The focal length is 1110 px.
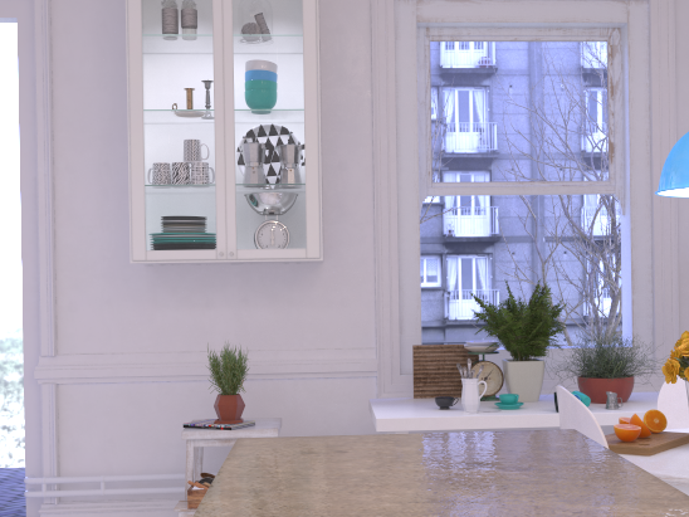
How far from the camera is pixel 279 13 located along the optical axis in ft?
16.0

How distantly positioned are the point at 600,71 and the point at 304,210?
1699 millimetres

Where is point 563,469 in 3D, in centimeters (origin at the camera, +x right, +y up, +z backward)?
(34, -32, -169)

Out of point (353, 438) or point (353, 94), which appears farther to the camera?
point (353, 94)

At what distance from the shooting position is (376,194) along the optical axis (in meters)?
5.24

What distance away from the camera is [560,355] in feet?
17.4

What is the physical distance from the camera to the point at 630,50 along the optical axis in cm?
533

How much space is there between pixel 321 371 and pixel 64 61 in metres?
1.85

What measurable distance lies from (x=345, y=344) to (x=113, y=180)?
4.29 feet

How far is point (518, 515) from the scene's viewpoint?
4.49 feet

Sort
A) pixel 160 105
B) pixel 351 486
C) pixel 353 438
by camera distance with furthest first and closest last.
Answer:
pixel 160 105 > pixel 353 438 > pixel 351 486

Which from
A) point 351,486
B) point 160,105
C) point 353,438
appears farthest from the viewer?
point 160,105

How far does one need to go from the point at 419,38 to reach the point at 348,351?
155 cm

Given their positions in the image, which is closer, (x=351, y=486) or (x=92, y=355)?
(x=351, y=486)

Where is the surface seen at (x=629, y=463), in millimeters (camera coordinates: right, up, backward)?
(449, -323, -1727)

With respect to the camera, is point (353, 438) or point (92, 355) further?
point (92, 355)

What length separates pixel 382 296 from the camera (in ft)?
17.2

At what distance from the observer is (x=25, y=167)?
17.3 feet

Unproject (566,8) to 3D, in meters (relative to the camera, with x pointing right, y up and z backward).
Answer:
(1.07, 1.20, -5.33)

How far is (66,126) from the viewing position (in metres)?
5.24

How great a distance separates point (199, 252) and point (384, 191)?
0.95m

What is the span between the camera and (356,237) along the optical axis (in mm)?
5253

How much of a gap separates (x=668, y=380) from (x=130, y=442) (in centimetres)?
276
